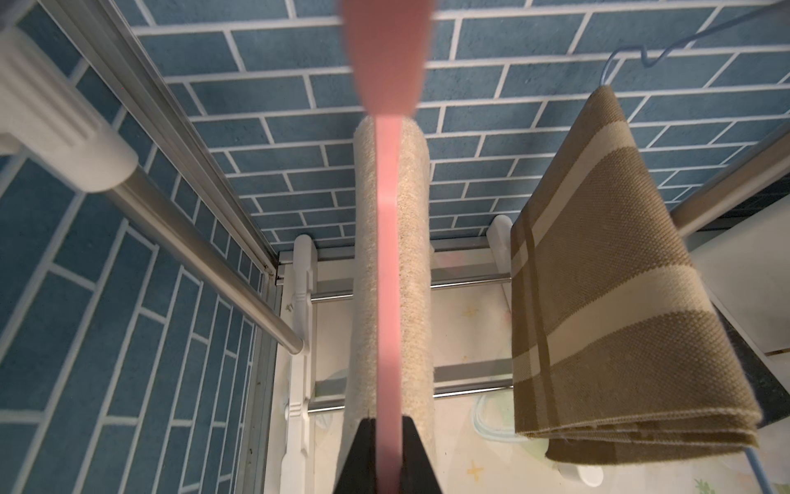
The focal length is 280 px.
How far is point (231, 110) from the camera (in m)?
0.325
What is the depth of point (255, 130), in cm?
34.8
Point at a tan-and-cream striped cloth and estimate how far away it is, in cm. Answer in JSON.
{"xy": [632, 388], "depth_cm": 19.3}
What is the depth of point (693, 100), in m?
0.342
